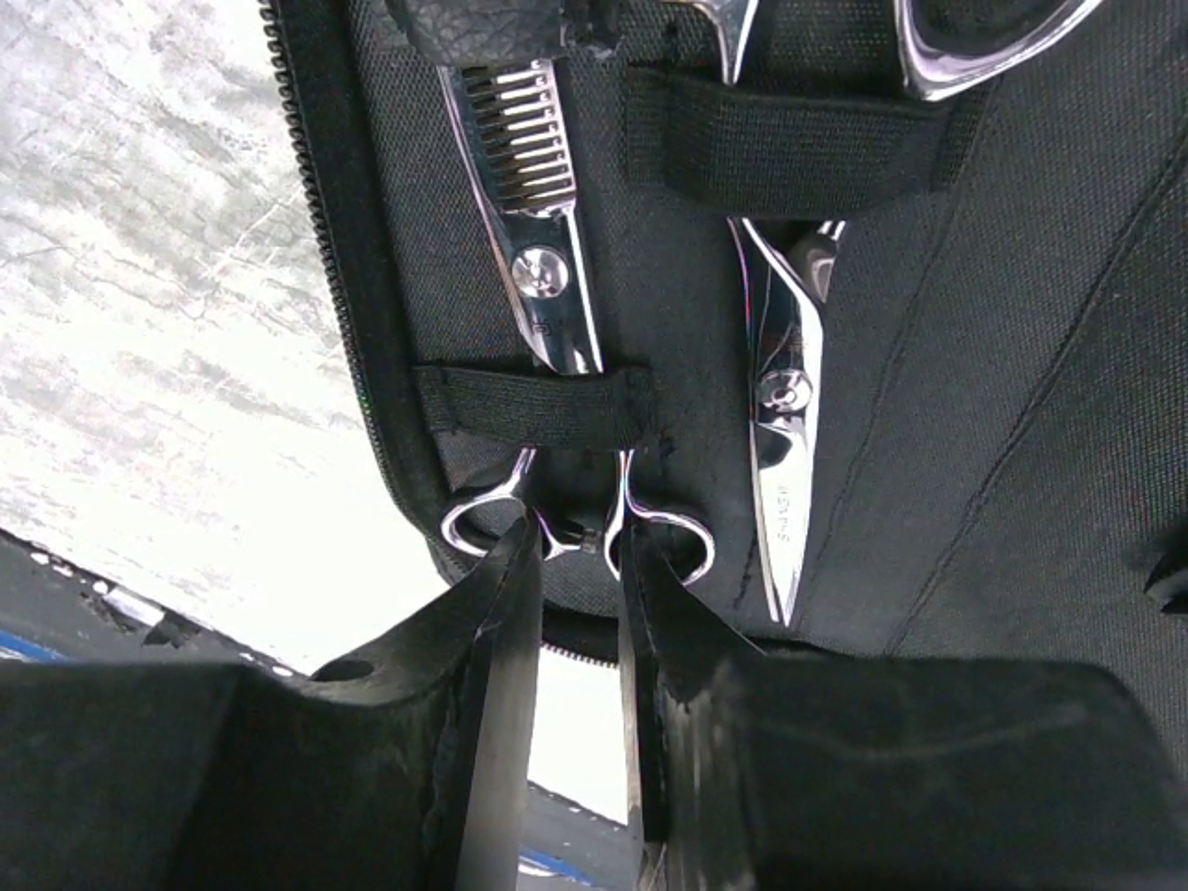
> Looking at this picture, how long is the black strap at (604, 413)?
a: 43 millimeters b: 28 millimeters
a
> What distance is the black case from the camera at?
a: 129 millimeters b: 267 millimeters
a
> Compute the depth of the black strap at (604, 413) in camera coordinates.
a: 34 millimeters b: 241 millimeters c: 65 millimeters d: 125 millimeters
d
